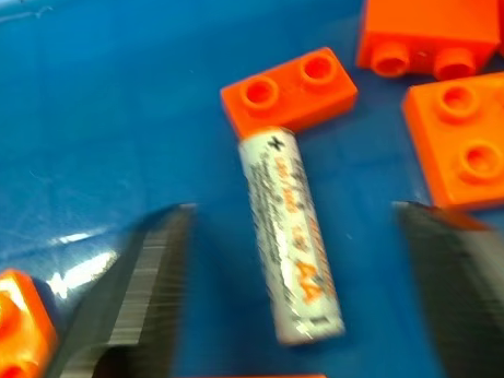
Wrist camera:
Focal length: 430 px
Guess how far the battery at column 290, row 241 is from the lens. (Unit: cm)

10 centimetres.

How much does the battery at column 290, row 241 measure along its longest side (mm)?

52 millimetres.

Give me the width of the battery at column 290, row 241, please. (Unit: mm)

15 millimetres.

